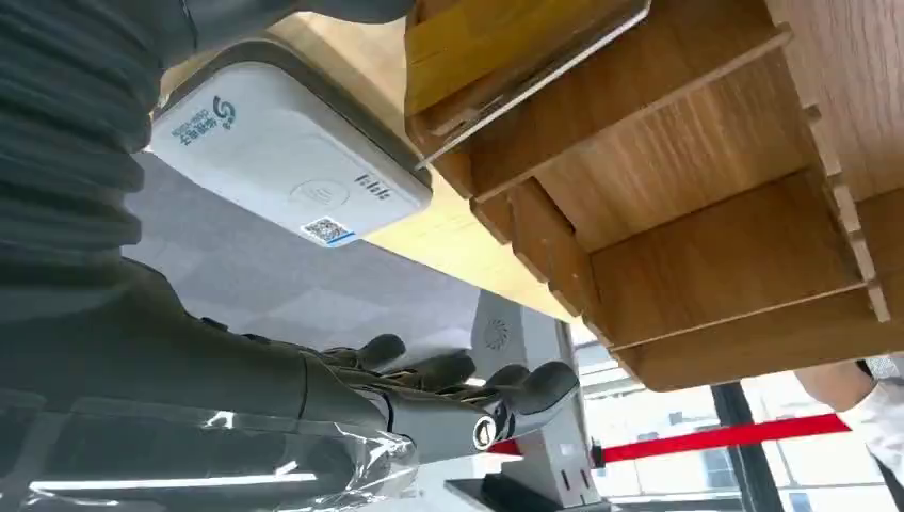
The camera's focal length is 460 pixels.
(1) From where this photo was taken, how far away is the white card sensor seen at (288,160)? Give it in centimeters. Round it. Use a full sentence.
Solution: In this image, the depth of the white card sensor seen at (288,160) is roughly 22 cm.
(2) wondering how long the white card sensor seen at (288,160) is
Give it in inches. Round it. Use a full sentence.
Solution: End to end, the white card sensor seen at (288,160) spans about 5 in.
